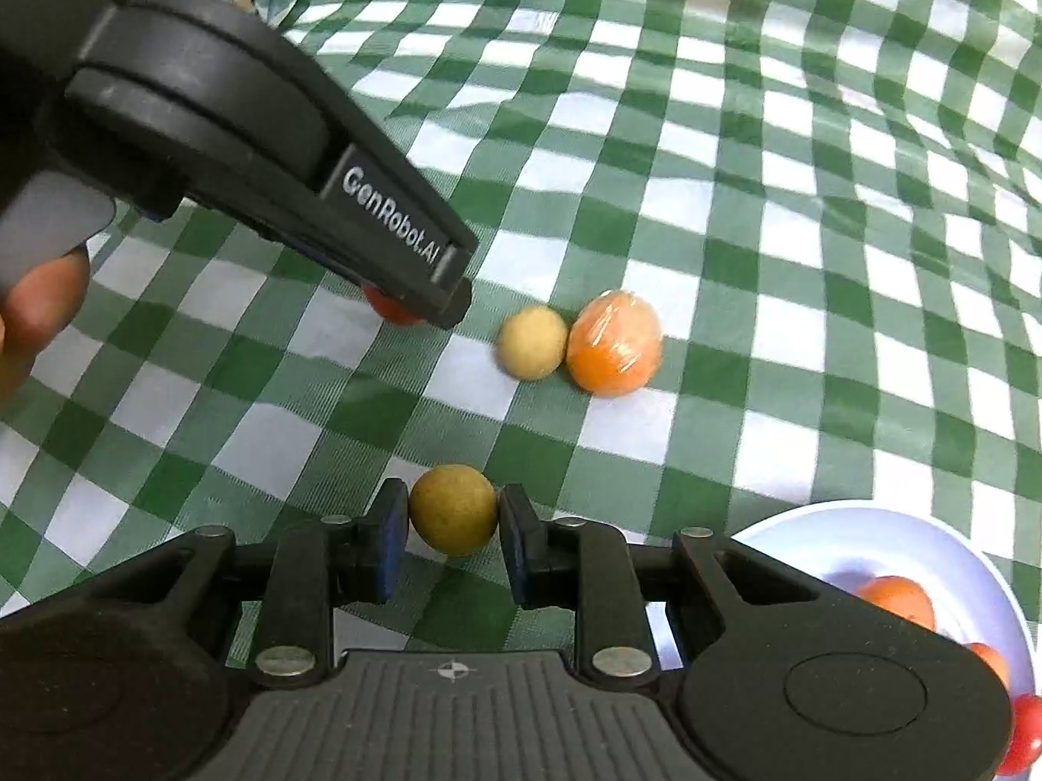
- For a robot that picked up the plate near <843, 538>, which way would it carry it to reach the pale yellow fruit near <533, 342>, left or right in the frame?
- Left.
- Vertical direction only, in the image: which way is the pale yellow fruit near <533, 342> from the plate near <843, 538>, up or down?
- Up.
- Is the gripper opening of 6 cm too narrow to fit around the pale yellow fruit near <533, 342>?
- No.
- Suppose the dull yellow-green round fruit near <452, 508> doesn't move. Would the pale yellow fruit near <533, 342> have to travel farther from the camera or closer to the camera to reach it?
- Closer.
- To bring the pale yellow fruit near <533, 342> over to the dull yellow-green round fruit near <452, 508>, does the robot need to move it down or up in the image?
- Down.
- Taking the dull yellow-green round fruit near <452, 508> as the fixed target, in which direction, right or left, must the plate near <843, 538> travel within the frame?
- Left.
